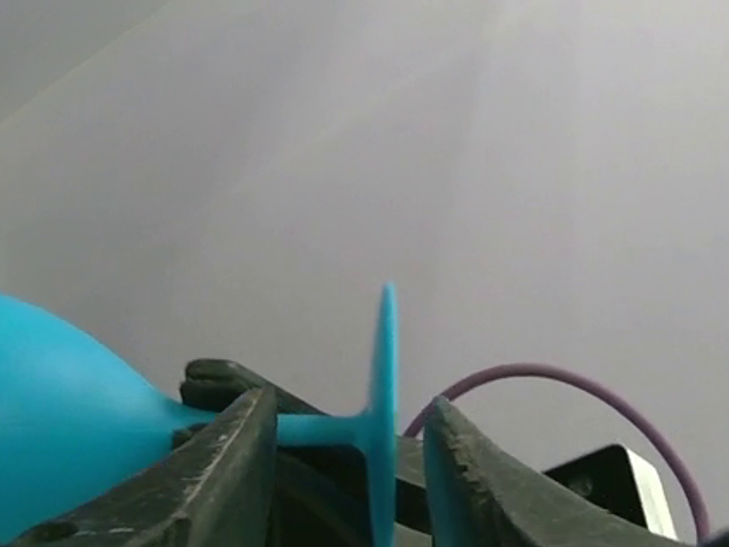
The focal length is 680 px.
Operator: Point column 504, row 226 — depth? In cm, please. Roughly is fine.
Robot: 76
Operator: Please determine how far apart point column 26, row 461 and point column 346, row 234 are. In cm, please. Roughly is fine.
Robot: 66
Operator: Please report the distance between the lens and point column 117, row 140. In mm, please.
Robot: 855
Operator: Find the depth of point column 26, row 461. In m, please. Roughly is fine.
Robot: 0.14
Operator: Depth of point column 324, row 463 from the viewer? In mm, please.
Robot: 177
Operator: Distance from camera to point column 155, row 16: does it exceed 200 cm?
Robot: No
